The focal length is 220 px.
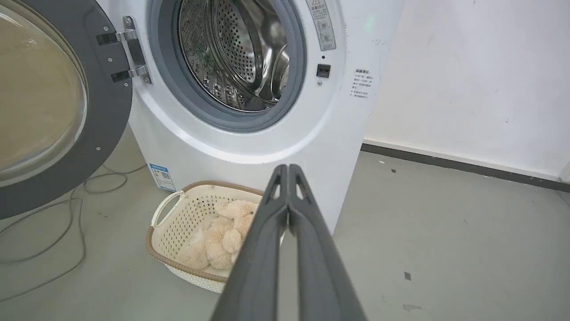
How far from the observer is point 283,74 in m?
0.783

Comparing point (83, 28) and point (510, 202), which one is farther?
point (510, 202)

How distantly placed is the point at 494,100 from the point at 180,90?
40.59 inches

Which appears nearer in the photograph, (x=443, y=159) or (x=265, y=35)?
(x=265, y=35)

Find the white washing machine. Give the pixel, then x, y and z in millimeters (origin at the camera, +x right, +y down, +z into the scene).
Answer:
[285,147], at (2, -28, 514)

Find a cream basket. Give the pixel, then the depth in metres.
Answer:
(178, 214), 0.578 metres

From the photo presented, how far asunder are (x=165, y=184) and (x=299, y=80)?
0.585 m

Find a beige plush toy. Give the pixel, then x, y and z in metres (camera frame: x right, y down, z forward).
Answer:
[222, 236], at (-0.151, 0.189, 0.529)

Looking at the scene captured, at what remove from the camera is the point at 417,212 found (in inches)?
29.91

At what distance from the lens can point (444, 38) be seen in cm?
69.6

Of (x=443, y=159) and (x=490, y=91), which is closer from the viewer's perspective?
(x=490, y=91)

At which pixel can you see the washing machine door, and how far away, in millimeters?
(49, 102), 357 millimeters

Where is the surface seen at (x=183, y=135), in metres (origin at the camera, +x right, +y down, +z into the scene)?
(-0.270, -0.062, 0.578)

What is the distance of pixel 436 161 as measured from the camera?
3.088 ft

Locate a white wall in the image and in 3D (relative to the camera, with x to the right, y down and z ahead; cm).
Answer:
[467,80], at (64.0, -27.6, 74.3)

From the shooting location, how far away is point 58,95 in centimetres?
36.6

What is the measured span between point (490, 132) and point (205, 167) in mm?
1050

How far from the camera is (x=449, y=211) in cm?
76.5

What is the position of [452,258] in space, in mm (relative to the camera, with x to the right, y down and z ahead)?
(495, 296, 628)

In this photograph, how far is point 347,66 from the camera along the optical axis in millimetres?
358

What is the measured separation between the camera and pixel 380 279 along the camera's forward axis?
578 millimetres

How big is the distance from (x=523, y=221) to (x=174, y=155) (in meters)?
1.205
